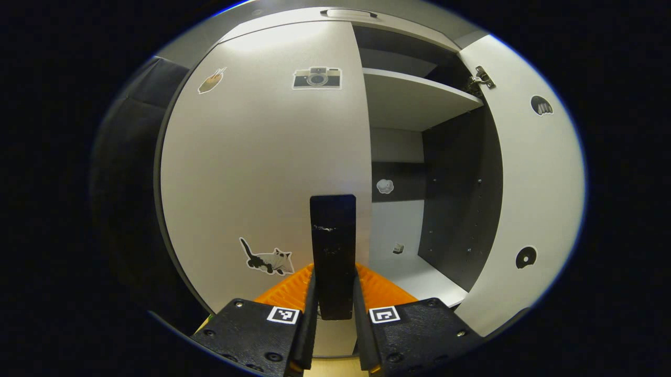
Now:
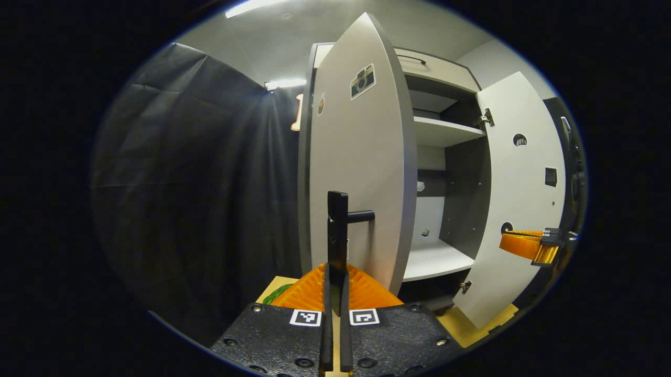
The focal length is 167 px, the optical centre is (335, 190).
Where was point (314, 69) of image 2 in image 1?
[218, 44]
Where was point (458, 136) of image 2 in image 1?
[442, 110]
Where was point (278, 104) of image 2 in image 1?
hidden
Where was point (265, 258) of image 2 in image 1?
hidden
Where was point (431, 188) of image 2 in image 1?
[404, 188]
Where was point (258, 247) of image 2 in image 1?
hidden
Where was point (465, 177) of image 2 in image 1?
[454, 170]
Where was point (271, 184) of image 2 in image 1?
hidden
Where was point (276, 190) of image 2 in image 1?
hidden
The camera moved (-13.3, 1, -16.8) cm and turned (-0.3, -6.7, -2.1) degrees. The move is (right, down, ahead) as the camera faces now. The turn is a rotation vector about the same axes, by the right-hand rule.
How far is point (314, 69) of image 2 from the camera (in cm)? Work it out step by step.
Same point in image 1: (218, 44)
Lens distortion: too large to triangulate
Depth by eye ~ 28.5 cm
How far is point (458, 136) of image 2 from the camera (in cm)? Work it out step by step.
Same point in image 1: (442, 110)
Lens distortion: too large to triangulate
Depth by eye ~ 37.7 cm
